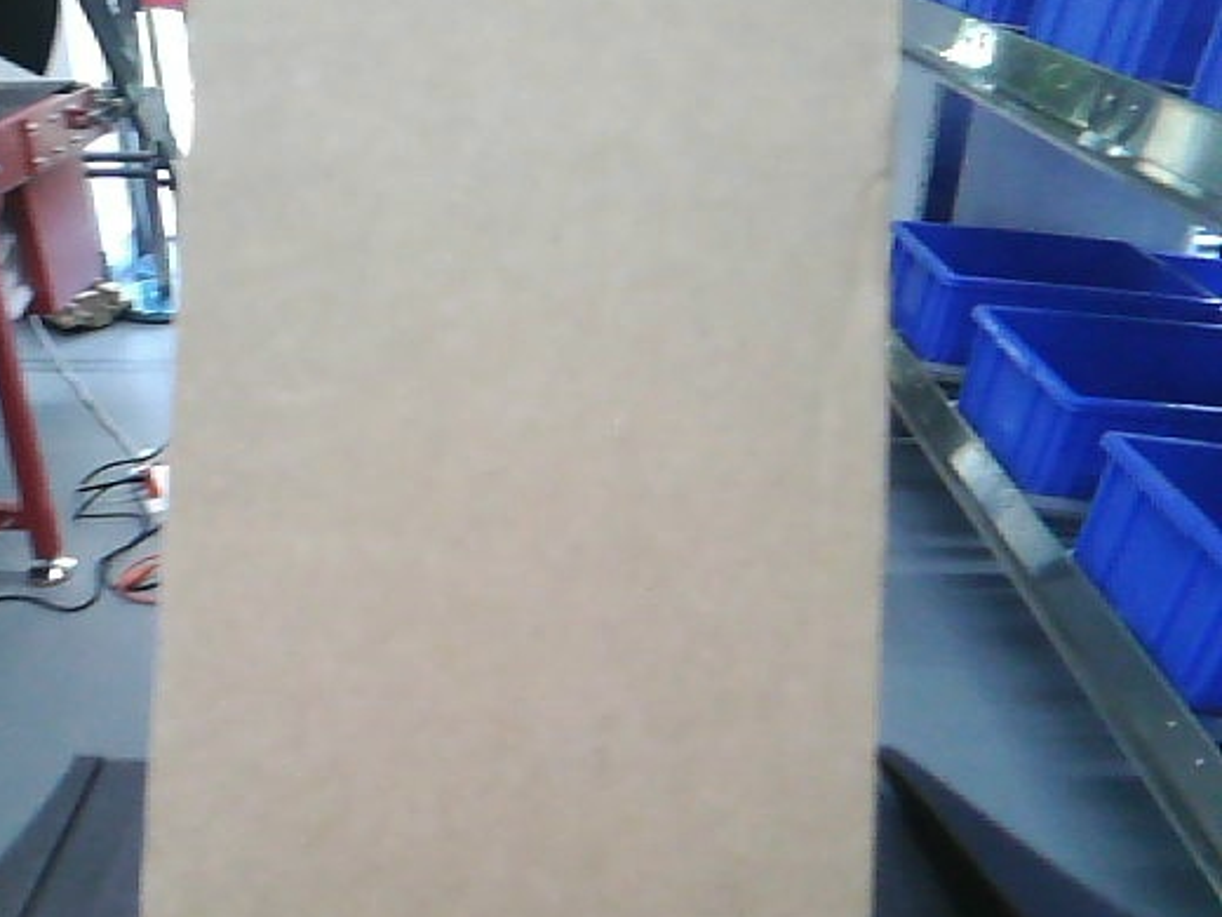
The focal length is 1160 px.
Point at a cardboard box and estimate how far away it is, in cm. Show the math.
Pixel: (518, 457)
Edge pixels: (168, 538), (882, 562)
Size in the image = sqrt((882 - 168)^2 + (562 - 538)^2) = 714 px
Actual size ≈ 4.7 cm
Distance = focal length * actual size / size in the image = 1160 * 4.7 / 714 = 7.6 cm
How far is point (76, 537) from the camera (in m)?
1.99
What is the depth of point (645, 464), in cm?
7.4
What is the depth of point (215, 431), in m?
0.08
